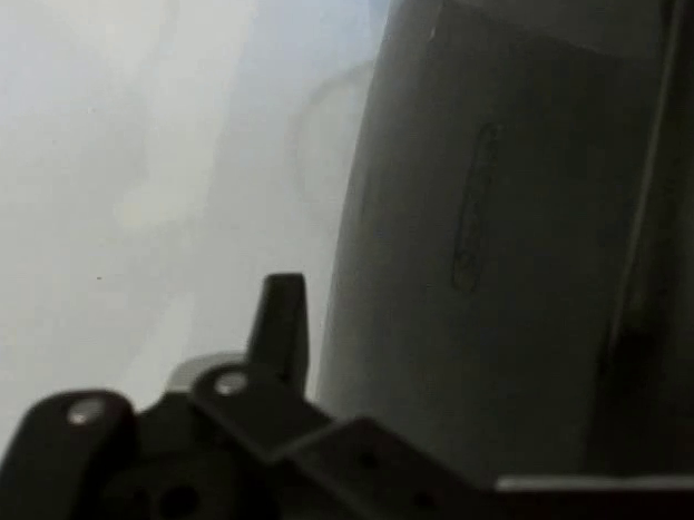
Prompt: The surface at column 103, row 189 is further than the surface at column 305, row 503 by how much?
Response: about 306 millimeters

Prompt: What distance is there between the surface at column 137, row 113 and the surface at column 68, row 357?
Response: about 123 millimeters

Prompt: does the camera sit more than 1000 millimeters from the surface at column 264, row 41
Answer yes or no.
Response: no

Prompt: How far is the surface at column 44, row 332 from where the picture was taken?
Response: about 390 millimeters

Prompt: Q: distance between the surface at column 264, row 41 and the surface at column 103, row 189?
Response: about 118 millimeters

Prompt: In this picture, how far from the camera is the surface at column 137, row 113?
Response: about 406 millimeters

